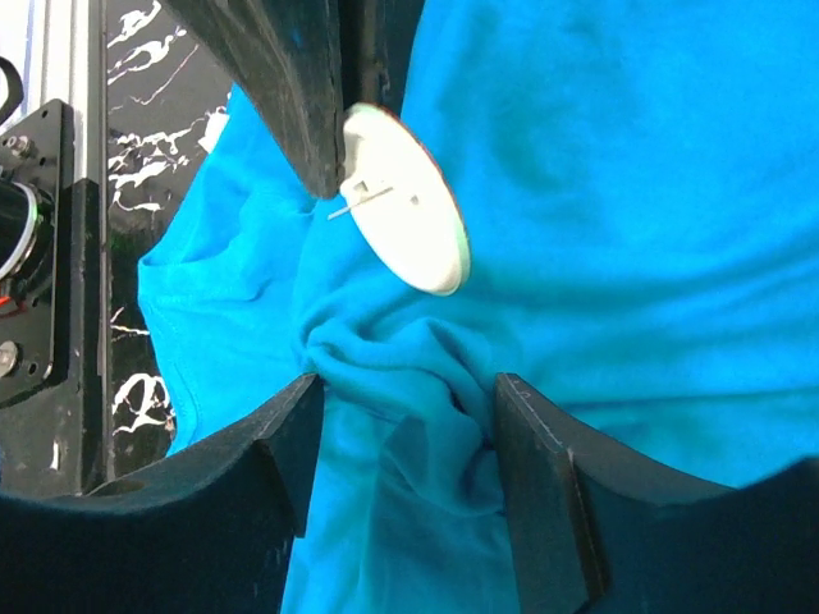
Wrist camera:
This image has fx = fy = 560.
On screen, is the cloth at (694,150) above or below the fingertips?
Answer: above
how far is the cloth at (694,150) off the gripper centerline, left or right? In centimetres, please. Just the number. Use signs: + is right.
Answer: 9.9
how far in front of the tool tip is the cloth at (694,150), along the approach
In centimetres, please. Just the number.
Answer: 7.1
